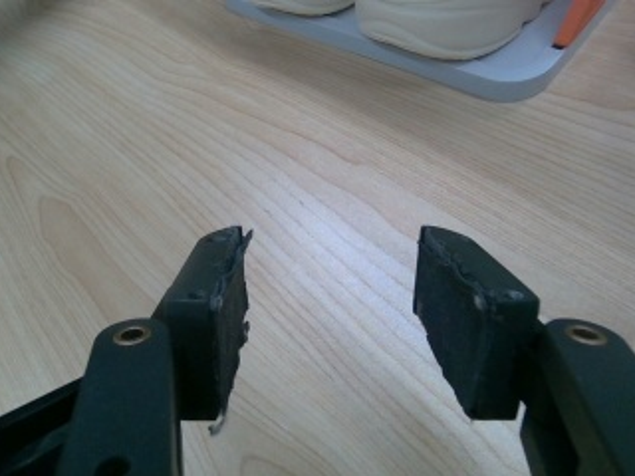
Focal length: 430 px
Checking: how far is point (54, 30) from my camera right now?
I'd estimate 14.2 inches.
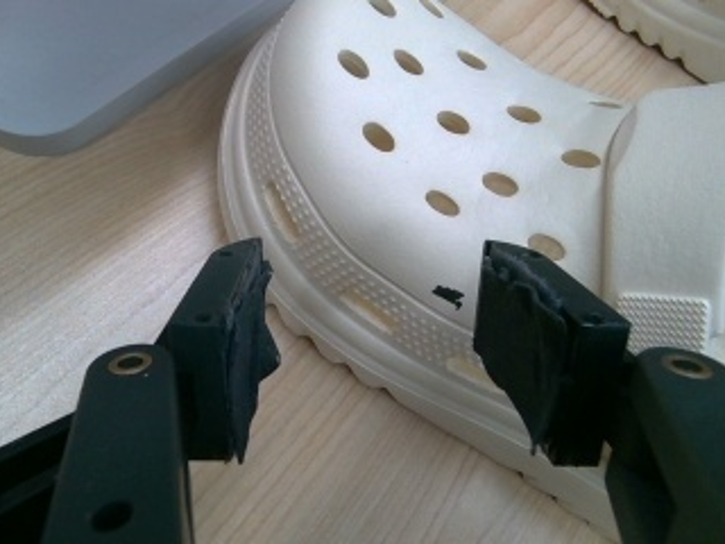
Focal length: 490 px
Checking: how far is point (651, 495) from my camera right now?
I'd estimate 2.7 inches.
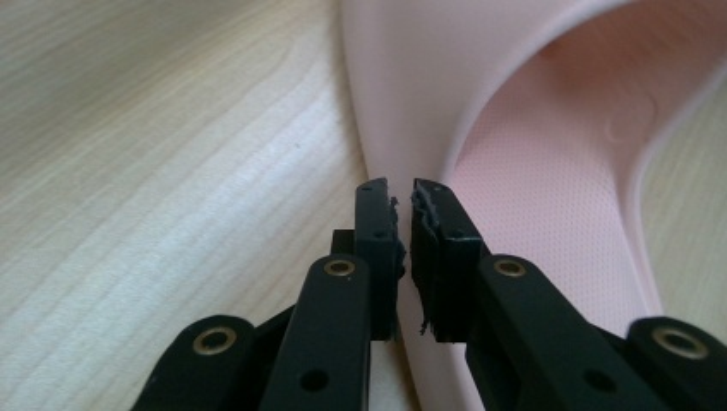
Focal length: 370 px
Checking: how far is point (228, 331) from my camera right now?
I'd estimate 2.4 inches.
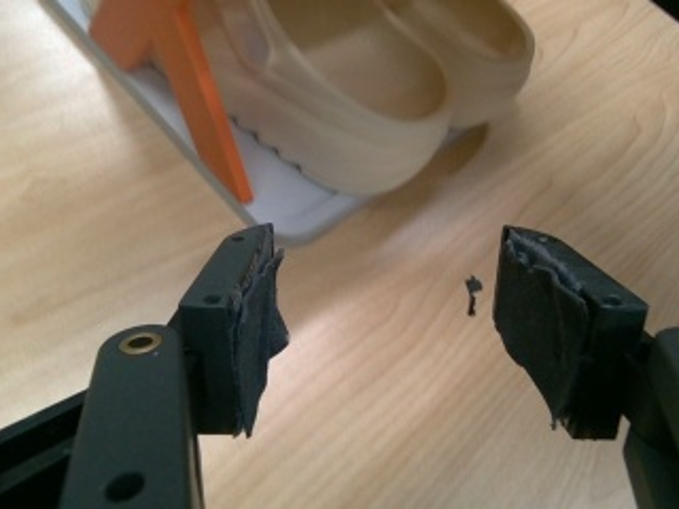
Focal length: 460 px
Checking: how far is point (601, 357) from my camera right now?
I'd estimate 2.8 inches.
